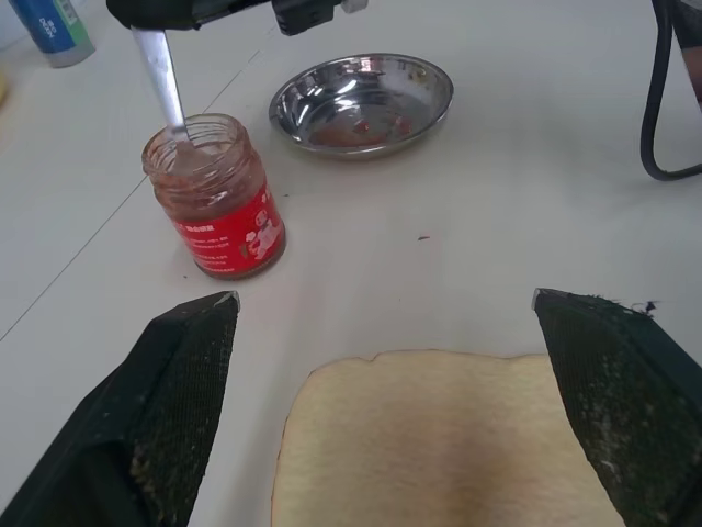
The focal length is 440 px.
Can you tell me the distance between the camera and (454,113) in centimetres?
34.1

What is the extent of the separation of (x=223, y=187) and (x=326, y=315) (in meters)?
0.085

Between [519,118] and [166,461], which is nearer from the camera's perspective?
[166,461]

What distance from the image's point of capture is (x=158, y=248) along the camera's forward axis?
28.5 cm

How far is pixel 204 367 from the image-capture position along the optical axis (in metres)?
0.080

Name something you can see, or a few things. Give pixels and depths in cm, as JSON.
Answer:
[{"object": "spoon", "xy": [165, 82], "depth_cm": 20.0}]

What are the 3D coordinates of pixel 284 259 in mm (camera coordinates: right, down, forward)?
(-40, -5, 264)

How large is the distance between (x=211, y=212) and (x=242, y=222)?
0.018 m

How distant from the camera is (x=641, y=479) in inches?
2.61

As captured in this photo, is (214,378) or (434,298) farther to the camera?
(434,298)

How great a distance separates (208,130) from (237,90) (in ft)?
0.740

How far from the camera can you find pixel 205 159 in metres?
0.209

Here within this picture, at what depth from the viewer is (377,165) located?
1.018 feet

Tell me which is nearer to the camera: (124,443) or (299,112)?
(124,443)

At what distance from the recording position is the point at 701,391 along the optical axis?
2.29 inches

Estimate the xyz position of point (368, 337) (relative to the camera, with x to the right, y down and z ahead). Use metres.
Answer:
(0.009, 0.035, 0.221)

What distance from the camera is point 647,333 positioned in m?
0.068

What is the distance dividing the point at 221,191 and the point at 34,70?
1.600ft
